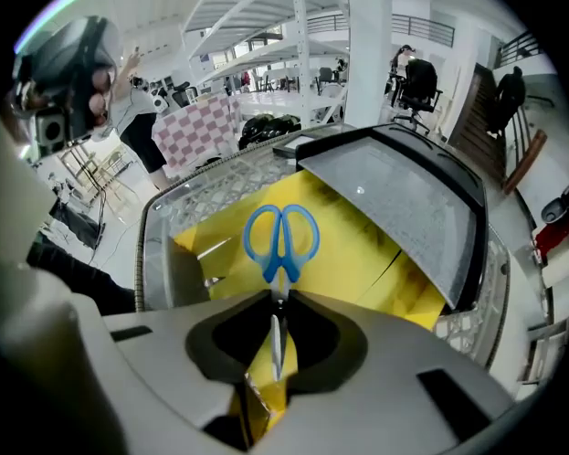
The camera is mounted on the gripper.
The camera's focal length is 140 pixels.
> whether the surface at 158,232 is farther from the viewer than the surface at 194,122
no
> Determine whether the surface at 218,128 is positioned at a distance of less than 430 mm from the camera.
no
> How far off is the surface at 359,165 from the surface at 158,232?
342 mm
